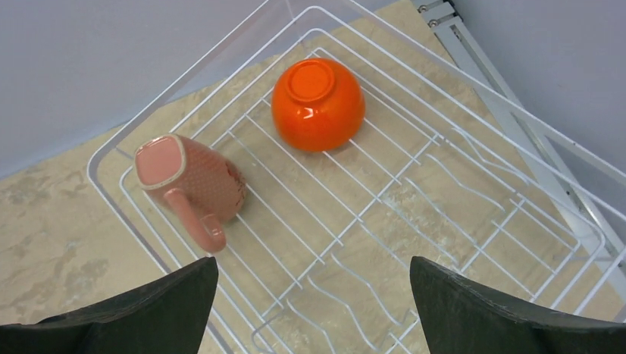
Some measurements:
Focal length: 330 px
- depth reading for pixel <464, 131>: 38.0 cm
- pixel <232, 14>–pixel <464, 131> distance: 30.8 cm
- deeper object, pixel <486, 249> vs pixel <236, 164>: pixel <236, 164>
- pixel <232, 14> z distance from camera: 39.6 cm
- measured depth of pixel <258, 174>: 40.9 cm
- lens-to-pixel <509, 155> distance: 36.8 cm
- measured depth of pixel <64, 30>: 34.0 cm
